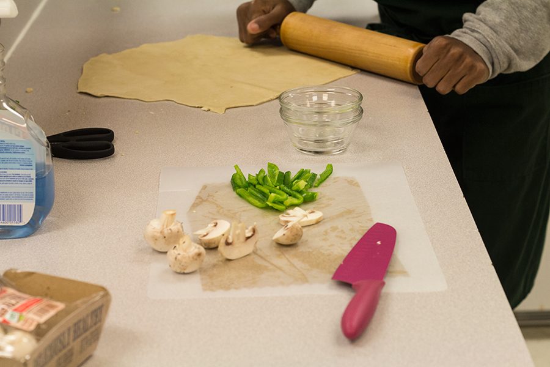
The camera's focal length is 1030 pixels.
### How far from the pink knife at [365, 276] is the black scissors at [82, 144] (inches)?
21 in

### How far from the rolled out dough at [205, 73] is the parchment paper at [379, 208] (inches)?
23 in

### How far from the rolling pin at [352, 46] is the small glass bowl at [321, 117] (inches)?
11 in

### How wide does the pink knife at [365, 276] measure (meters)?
0.06 m

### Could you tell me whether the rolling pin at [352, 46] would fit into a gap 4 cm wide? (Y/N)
N

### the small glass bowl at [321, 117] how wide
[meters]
0.12 m

